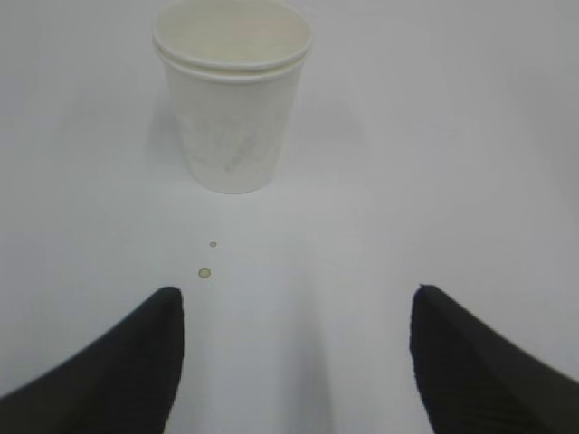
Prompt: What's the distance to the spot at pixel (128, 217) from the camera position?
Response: roughly 0.24 m

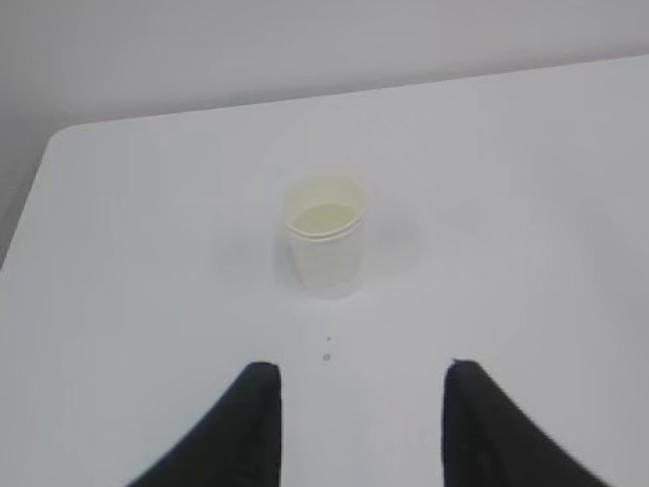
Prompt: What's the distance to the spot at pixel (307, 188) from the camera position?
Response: roughly 0.54 m

